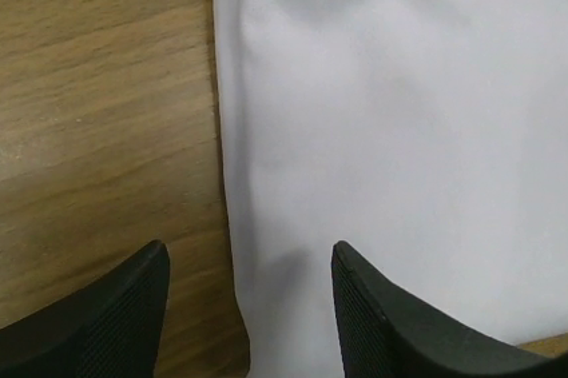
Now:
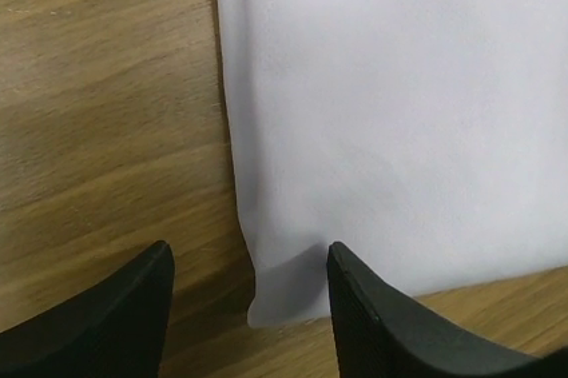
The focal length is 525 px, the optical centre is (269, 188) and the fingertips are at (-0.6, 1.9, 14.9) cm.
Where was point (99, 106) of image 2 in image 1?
[114, 199]
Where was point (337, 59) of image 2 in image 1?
[323, 154]
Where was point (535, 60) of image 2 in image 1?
[497, 156]
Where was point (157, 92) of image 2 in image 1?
[164, 186]
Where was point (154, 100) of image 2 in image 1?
[162, 194]
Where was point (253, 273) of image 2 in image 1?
[248, 347]
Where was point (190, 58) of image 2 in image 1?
[194, 156]
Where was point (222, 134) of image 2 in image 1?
[220, 222]
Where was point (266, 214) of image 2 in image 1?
[261, 289]
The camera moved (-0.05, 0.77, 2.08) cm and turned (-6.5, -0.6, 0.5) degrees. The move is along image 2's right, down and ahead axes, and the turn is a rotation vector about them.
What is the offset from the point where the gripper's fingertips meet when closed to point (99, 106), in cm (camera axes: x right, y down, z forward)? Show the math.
In image 1: (114, 199)
Lens distortion: small
Corrected for the turn = (114, 199) rotated by (6.5, 0.6, -0.5) degrees = (119, 141)
Disparity in y = 141 − 106 = 35 px
Pixels from centre = 141 − 188 = -47 px
Depth = (focal length × move down − pixels from centre × move ahead) ÷ disparity = (525 × 0.77 − (-47) × 2.08) ÷ 35 = (404.25 − (-97.76)) ÷ 35 = 502.01 ÷ 35 = 14.3 cm
Right of the camera = (x − centre x) × depth ÷ focal length = (99 − 269) × 14.3 ÷ 525 = -4.6 cm
Down from the camera = (y − centre y) × depth ÷ focal length = (106 − 188) × 14.3 ÷ 525 = -2.2 cm
Offset = (right, down, depth) − fingertips = (-4.6, -2.2, 14.3) − (-0.6, 1.9, 14.9) = (-4.0, -4.1, -0.6) cm
Would closing now pinch that exact spot? no
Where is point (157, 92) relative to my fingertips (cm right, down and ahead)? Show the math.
In image 1: (164, 186)
Lens distortion: small
Corrected for the turn = (164, 186) rotated by (6.5, 0.6, -0.5) degrees = (169, 127)
Disparity in y = 127 − 92 = 35 px
Pixels from centre = 127 − 188 = -61 px
Depth = (focal length × move down − pixels from centre × move ahead) ÷ disparity = (525 × 0.77 − (-61) × 2.08) ÷ 35 = (404.25 − (-126.88)) ÷ 35 = 531.13 ÷ 35 = 15.2 cm
Right of the camera = (x − centre x) × depth ÷ focal length = (157 − 269) × 15.2 ÷ 525 = -3.2 cm
Down from the camera = (y − centre y) × depth ÷ focal length = (92 − 188) × 15.2 ÷ 525 = -2.8 cm
Offset = (right, down, depth) − fingertips = (-3.2, -2.8, 15.2) − (-0.6, 1.9, 14.9) = (-2.6, -4.7, 0.3) cm
Would closing now pinch that exact spot? no
